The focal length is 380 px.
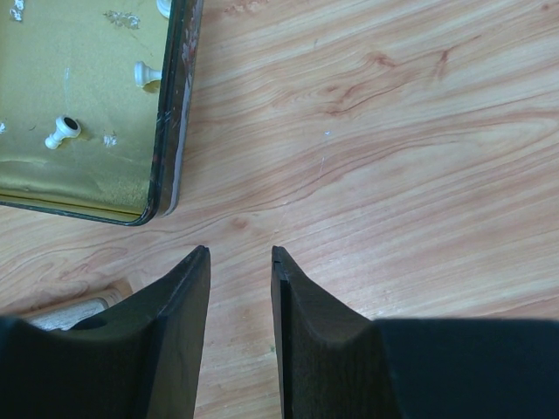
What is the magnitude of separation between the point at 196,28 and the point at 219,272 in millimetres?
160

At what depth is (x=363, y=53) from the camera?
0.245 m

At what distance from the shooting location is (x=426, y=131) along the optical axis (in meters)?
0.248

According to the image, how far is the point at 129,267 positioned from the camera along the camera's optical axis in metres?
0.253

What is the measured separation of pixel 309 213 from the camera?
251 millimetres

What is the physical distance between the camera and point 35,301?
0.832 feet

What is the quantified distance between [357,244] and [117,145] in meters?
0.173

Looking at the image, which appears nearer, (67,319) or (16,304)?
(67,319)

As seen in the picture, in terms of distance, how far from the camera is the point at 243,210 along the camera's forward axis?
0.251 meters

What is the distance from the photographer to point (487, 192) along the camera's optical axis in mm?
251

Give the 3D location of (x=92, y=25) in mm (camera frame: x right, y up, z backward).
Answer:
(-124, 122, -239)

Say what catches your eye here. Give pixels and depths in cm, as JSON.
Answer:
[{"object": "gold tin", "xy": [177, 105], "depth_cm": 21.3}]

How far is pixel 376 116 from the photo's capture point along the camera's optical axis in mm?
247

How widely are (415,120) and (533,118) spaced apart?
7.4 cm

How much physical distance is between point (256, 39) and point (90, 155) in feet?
0.443

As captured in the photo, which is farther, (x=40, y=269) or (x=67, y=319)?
(x=40, y=269)

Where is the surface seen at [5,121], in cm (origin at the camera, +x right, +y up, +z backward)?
(-18.7, 6.0, -24.3)
